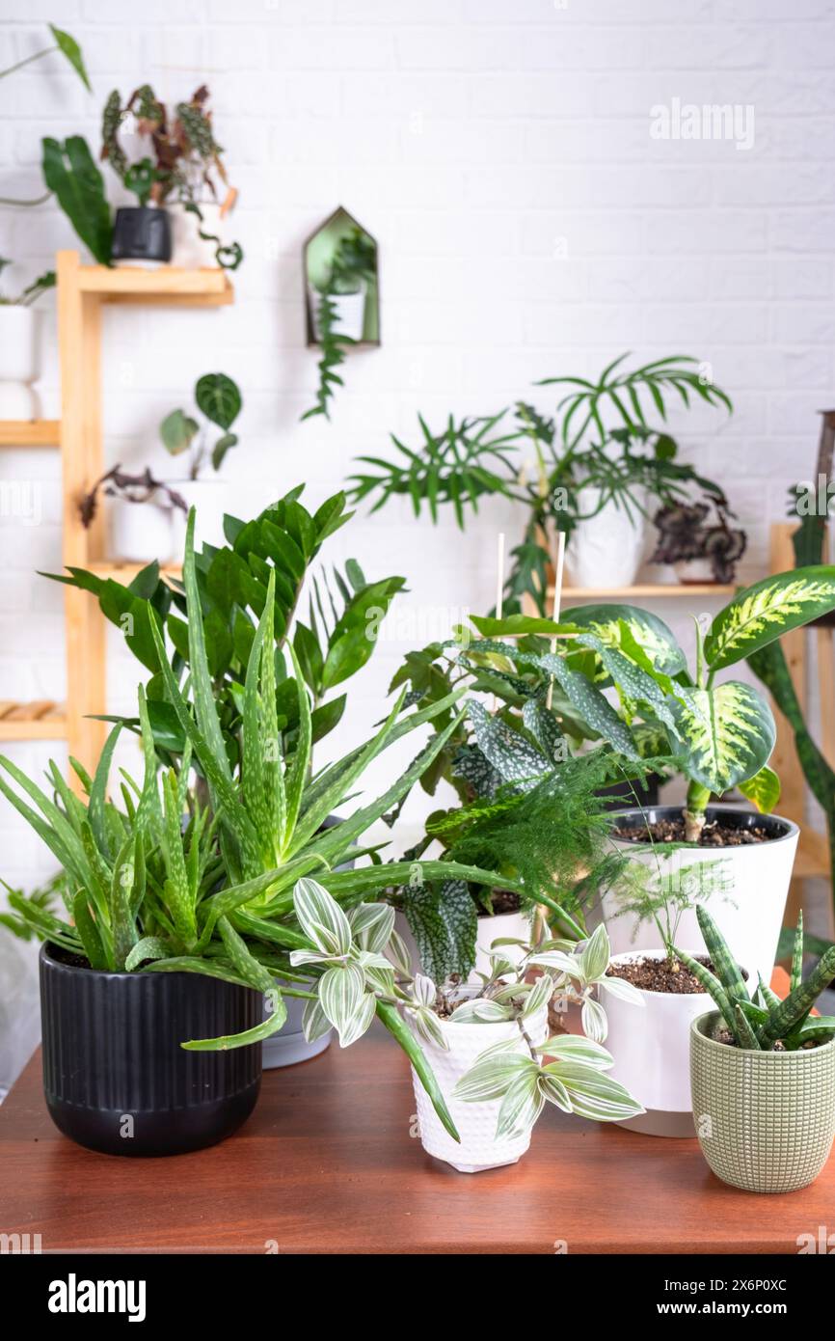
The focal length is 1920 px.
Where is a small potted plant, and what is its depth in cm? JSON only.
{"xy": [659, 984], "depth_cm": 172.8}
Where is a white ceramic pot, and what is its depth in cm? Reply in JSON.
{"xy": [727, 903], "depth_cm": 176.1}
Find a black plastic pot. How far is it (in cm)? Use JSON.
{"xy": [145, 1058], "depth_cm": 163.8}
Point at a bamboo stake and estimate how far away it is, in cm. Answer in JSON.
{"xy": [556, 601], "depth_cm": 189.2}
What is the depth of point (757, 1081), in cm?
157.8
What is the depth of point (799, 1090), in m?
1.58
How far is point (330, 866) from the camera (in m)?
1.68
